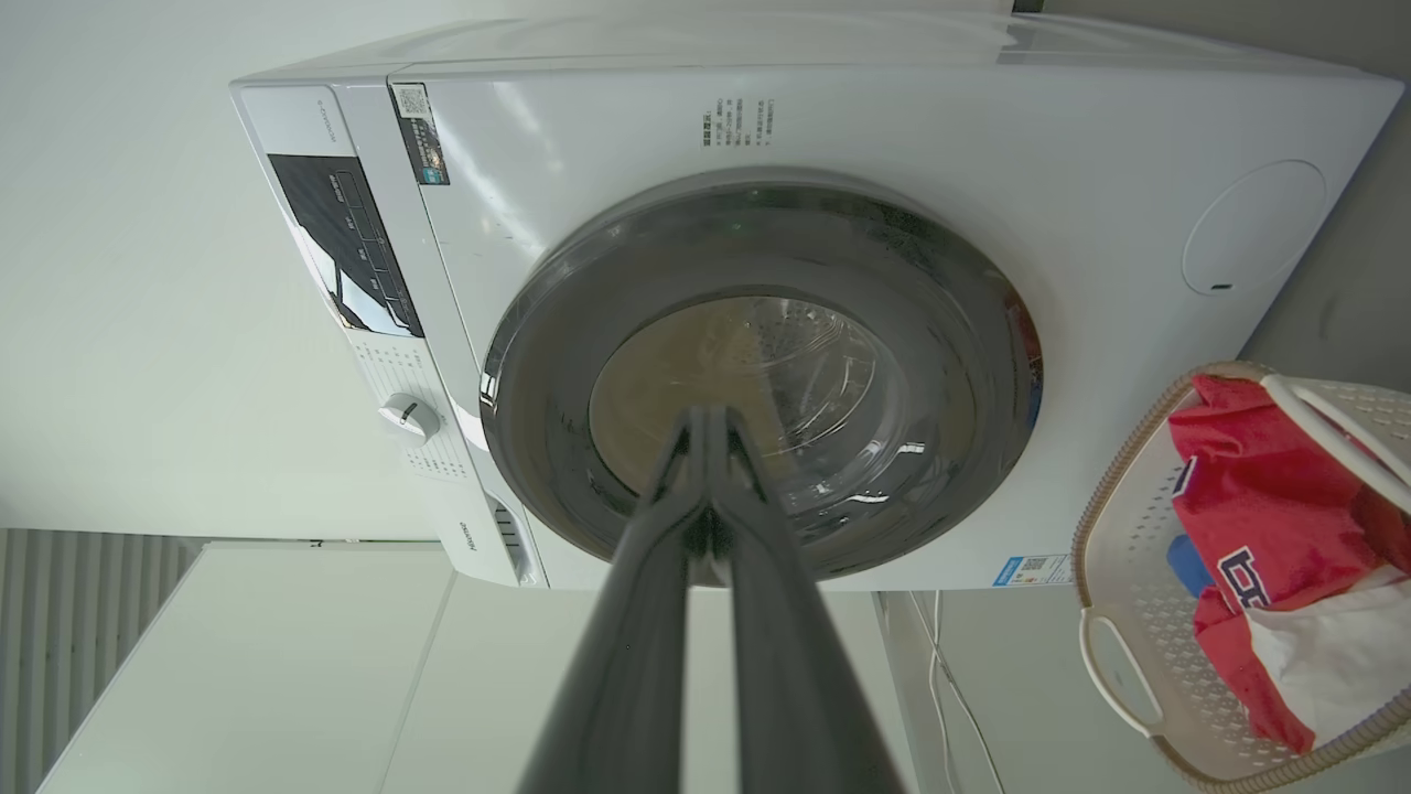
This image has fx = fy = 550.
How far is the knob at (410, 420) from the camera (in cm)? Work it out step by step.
True size ≈ 5.1 cm
Endpoints: (389, 399), (428, 438)
Size in the image = √((428 - 389)² + (438 - 399)²) = 55 px
Distance from the camera = focal length × true size / size in the image = 550 × 5.1 / 55 = 51.0 cm
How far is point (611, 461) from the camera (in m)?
0.558
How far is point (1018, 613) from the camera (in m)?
0.920
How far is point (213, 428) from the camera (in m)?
1.330
